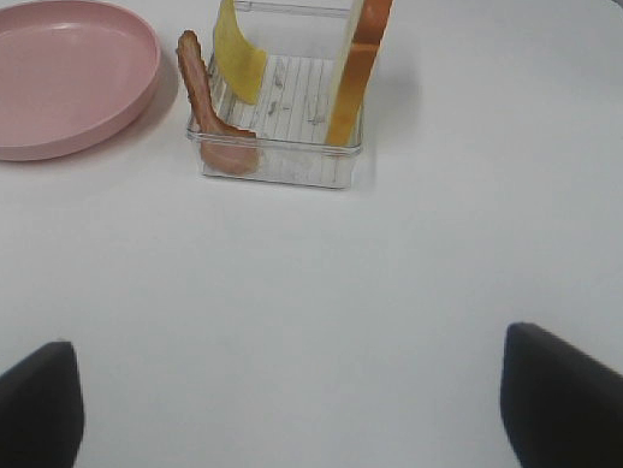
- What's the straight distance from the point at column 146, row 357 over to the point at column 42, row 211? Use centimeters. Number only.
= 15.4
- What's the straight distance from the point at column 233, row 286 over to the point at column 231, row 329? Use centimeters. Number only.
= 3.3
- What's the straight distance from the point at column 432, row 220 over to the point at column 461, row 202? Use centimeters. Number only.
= 3.2
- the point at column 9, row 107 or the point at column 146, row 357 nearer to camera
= point at column 146, row 357
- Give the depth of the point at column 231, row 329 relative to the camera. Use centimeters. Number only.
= 39.8
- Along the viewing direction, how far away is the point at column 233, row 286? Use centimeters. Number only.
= 41.8
